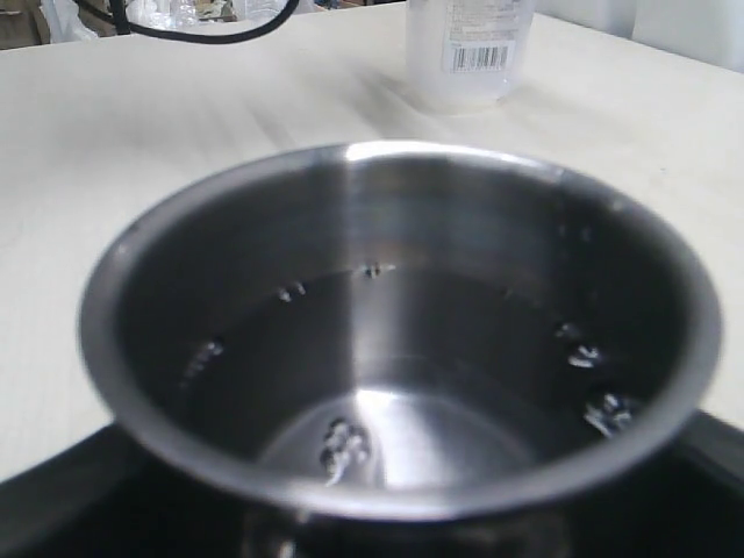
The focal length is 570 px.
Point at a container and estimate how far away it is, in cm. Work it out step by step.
Location: (465, 48)
Opposite edges: (406, 55), (521, 55)
Apparent size = 521 - 406 = 115 px
Actual size ≈ 6.8 cm
Distance = focal length · actual size / apparent size = 570 · 6.8 / 115 = 33.7 cm
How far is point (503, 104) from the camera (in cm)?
35.0
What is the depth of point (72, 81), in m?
0.404
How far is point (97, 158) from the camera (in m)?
0.297
